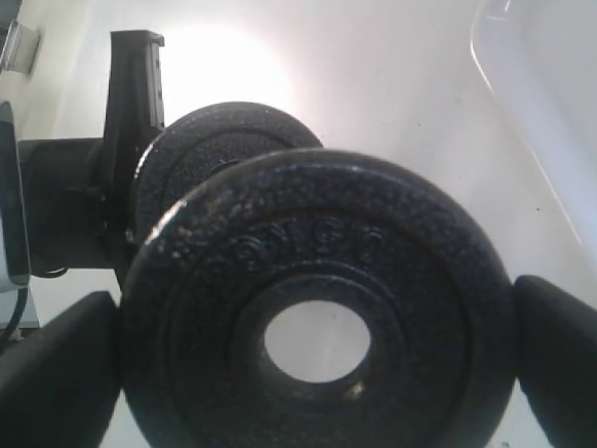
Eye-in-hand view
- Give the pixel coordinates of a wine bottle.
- The camera can't see the wine bottle from here.
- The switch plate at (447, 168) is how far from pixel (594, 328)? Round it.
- This image doesn't seem to have a switch plate in it.
